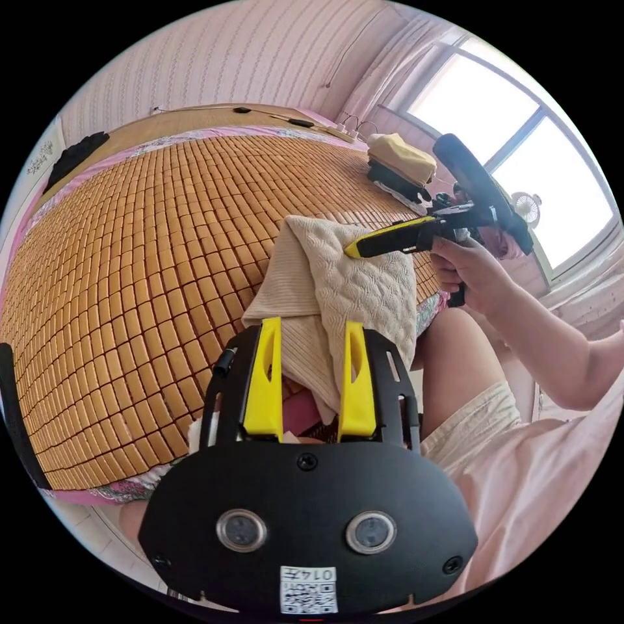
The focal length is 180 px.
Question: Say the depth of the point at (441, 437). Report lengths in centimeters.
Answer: The camera is 22.6 cm from the point at (441, 437).

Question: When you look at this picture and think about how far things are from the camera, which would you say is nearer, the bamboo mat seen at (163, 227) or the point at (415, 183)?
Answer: The bamboo mat seen at (163, 227) sits closer.

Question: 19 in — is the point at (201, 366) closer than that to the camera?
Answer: yep

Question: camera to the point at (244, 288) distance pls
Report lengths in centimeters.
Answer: Its depth is about 25.1 cm.

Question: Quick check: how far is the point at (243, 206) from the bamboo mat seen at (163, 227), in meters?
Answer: About 0.163 m.

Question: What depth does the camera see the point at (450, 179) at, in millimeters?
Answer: Roughly 953 mm.

